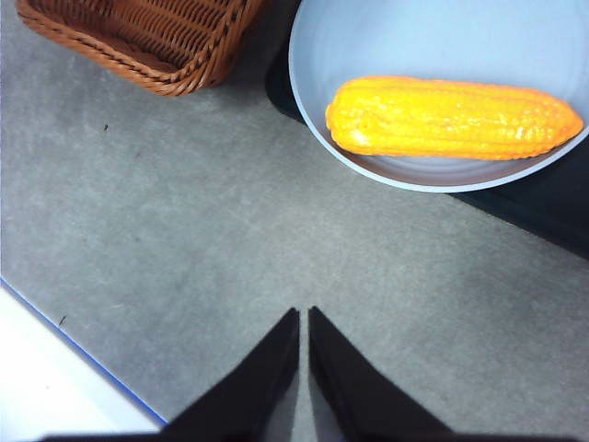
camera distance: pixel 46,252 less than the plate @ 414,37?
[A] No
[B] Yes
[A]

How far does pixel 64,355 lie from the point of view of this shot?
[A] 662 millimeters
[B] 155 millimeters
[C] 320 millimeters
[C]

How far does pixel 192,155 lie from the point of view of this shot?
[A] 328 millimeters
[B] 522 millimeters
[A]

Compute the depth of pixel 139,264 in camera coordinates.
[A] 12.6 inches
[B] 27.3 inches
[A]

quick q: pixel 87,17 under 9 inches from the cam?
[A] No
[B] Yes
[A]

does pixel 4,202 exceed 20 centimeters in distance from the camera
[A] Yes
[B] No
[A]

